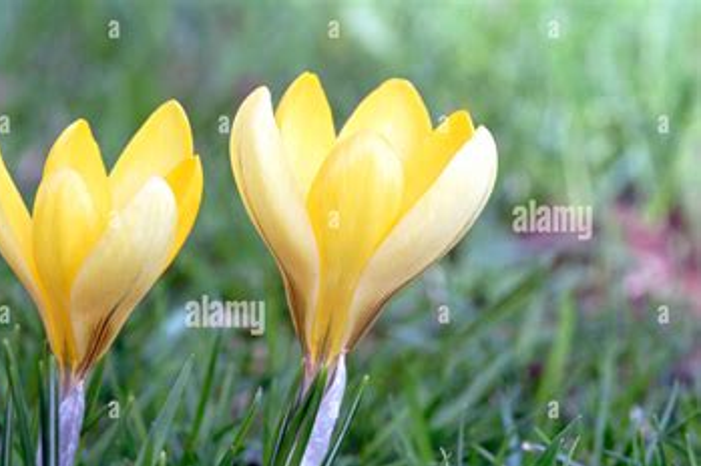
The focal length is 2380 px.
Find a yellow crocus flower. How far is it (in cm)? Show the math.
Location: (356, 199)
Edges: (292, 316), (416, 91)
Size in pixels = sqrt((416 - 292)^2 + (316 - 91)^2) = 257 px
True size ≈ 3.9 cm
Distance = focal length * true size / size in pixels = 2380 * 3.9 / 257 = 36.1 cm
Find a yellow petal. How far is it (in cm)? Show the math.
Location: (276, 203)
Edges: (246, 99), (304, 342)
Size in pixels = sqrt((304 - 246)^2 + (342 - 99)^2) = 250 px
True size ≈ 3.8 cm
Distance = focal length * true size / size in pixels = 2380 * 3.8 / 250 = 36.2 cm
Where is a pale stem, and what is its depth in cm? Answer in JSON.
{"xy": [314, 452], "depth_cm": 37.1}
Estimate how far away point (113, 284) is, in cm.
35.7
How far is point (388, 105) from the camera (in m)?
0.375
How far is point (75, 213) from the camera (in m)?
0.354
